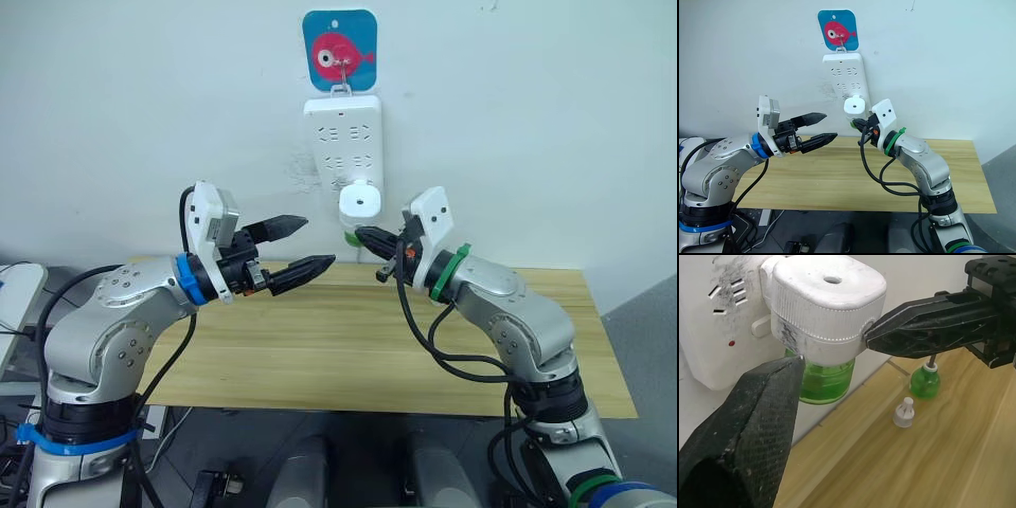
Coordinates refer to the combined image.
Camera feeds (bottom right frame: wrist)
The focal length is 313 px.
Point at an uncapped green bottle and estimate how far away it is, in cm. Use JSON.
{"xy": [924, 383], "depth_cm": 43.2}
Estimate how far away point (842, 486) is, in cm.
33.4
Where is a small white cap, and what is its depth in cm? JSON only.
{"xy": [903, 413], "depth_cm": 39.4}
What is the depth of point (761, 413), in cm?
6.8
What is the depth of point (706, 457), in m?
0.056
